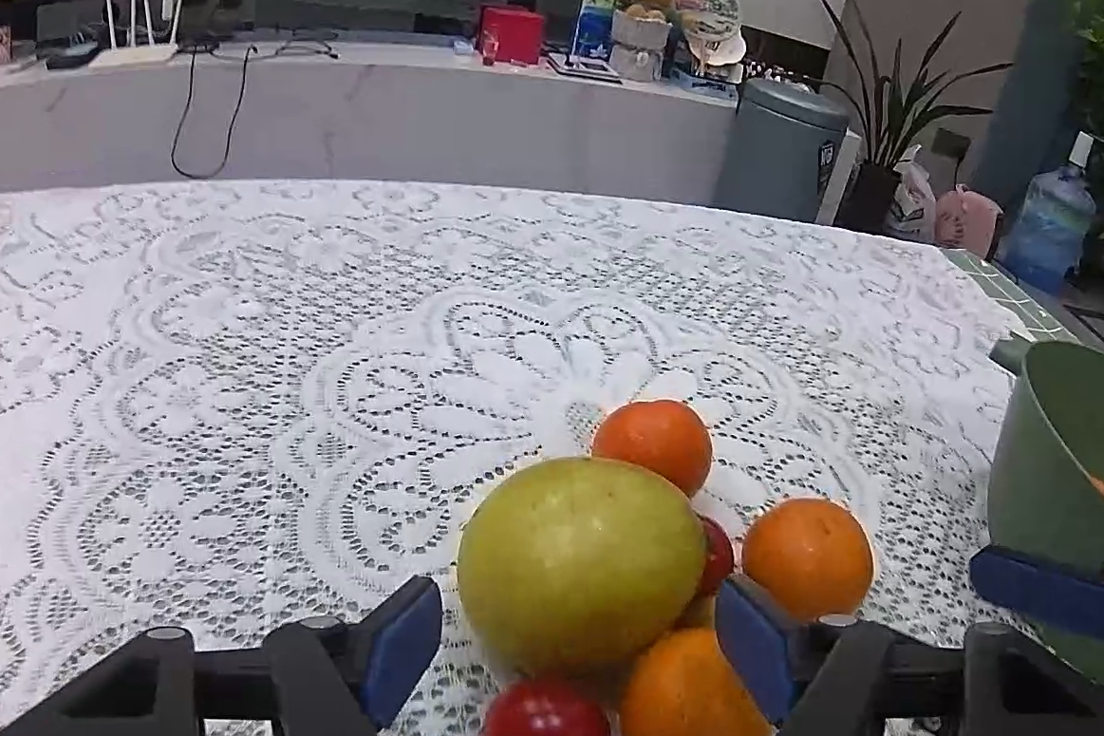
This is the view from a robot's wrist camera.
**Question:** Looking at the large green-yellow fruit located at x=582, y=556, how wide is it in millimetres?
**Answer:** 68 millimetres

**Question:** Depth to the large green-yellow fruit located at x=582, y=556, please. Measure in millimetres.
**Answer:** 179 millimetres

